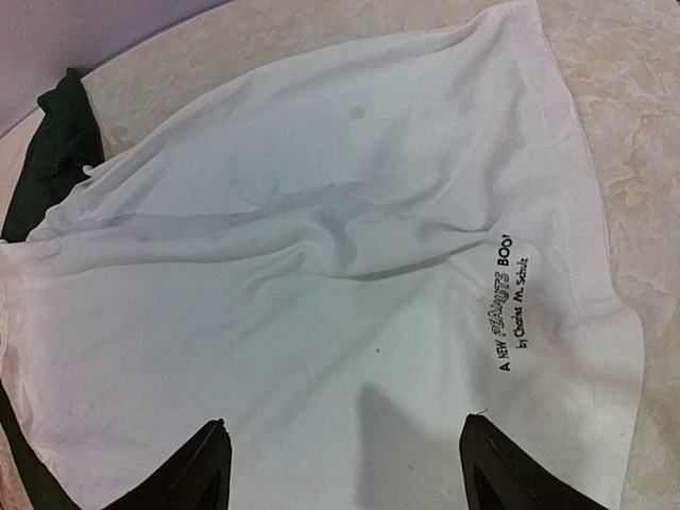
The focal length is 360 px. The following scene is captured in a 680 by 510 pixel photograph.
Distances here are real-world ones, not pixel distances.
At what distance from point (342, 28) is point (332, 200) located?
0.135 meters

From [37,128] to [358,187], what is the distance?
17.34 inches

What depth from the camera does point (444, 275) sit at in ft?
0.623

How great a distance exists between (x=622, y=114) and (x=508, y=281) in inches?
5.39

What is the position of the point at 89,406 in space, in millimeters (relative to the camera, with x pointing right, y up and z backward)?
(-223, -135, -247)

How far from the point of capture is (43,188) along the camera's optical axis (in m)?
0.304

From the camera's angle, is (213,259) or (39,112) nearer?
(213,259)

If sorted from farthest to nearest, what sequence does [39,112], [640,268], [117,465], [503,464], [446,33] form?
[39,112]
[117,465]
[446,33]
[640,268]
[503,464]

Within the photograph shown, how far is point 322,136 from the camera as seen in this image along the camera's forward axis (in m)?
0.220

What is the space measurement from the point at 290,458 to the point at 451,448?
0.096 meters

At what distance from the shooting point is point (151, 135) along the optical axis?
0.256 meters

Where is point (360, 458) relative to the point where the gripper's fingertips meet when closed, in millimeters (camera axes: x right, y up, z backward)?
(10, -65, -93)

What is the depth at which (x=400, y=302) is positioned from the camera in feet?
0.637

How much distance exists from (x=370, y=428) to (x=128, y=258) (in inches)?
8.51

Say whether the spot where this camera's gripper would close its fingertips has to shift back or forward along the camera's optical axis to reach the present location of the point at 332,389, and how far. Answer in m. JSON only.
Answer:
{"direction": "forward", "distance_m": 0.104}

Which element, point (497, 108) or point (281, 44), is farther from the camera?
point (281, 44)

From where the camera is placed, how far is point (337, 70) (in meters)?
0.226

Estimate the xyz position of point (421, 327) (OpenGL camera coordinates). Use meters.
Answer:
(0.043, -0.040, -0.189)

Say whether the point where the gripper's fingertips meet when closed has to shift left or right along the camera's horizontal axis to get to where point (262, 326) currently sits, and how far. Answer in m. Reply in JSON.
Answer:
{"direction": "left", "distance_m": 0.049}

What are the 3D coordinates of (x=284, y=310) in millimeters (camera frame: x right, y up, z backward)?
(-34, -34, -211)

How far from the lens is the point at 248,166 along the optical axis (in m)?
0.232

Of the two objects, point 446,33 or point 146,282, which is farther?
point 146,282

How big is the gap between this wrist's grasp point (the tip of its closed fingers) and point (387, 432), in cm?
10.6

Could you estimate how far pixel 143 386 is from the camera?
23.3 centimetres

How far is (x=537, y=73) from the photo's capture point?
7.44 inches

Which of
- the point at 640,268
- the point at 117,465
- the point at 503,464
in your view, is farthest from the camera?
the point at 117,465
